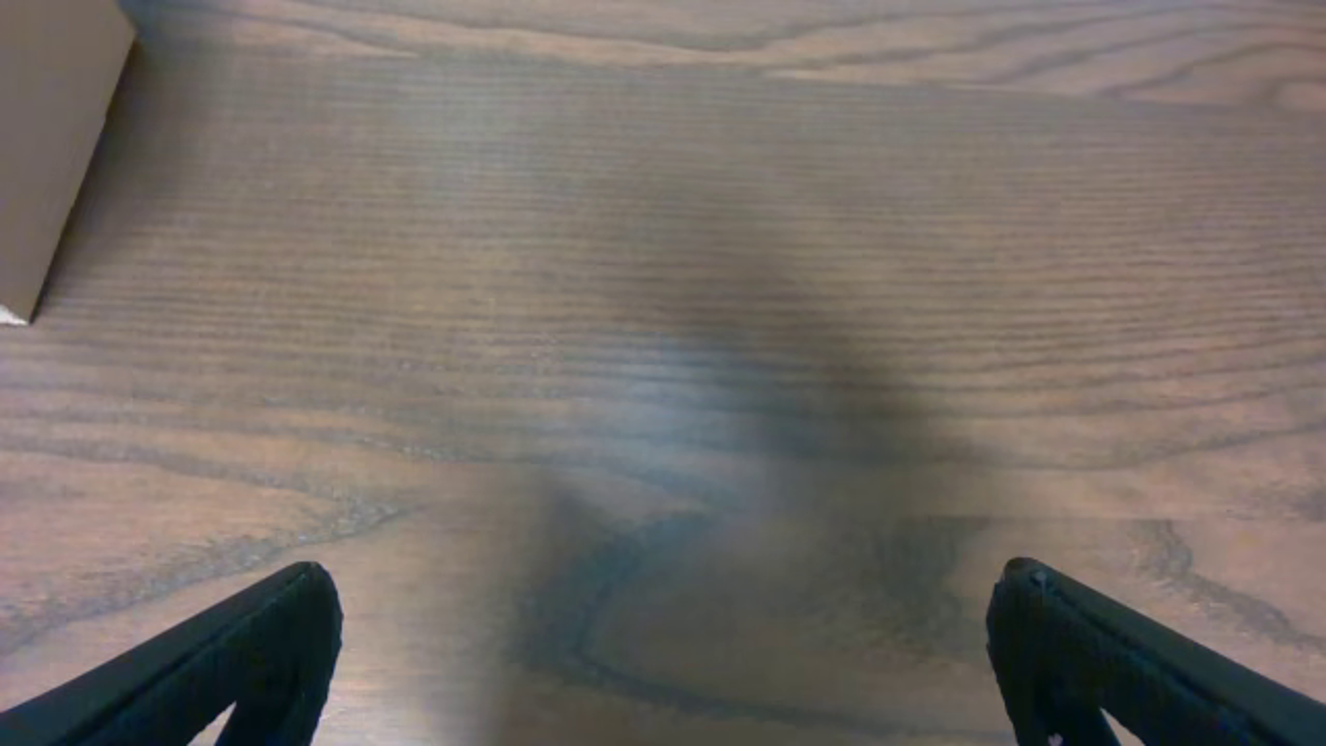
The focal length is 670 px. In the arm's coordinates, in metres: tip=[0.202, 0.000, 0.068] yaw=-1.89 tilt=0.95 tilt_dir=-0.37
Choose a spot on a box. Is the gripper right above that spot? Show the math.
Box: at (67, 38)
Where the gripper would land: (635, 675)
Offset right in the image ≈ -0.193 m
Offset up in the image ≈ 0.188 m
Image right, in the arm's axes = (cos(yaw), sin(yaw)) = (cos(-1.89), sin(-1.89)) = (-0.314, -0.949)
Image up, in the arm's axes = (-sin(yaw), cos(yaw)) = (0.949, -0.314)
Move = offset right × image right + offset up × image up = -0.193 × (-0.314, -0.949) + 0.188 × (0.949, -0.314) = (0.239, 0.124) m
New position = tip + move = (0.202, 0.000) + (0.239, 0.124) = (0.441, 0.124) m
Distance to move = √(0.239² + 0.124²) = 0.269 m
Lined up (within 0.02 m)? 0.269 ≥ 0.02, so no
